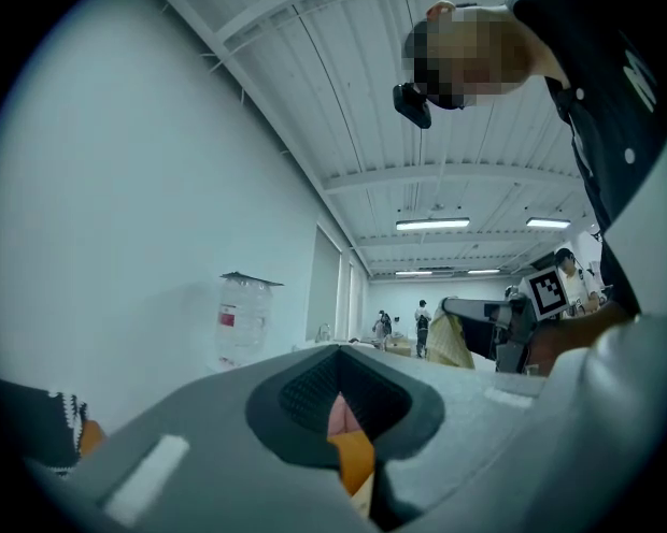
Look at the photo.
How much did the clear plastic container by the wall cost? Can't tell from the photo.
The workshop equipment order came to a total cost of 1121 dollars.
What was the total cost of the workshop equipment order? The order cost 1121 dollars in total.
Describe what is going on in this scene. A person in dark clothing leans over a work surface in a large white room, with a gripper device near their hand. A clear plastic container stands by the wall on the left, and other people are visible in the background. Rows of lights hang from the white ceiling.
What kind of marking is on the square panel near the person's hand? A black-and-white blocky marker pattern.
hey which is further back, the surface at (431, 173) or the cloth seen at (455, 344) The surface at (431, 173).
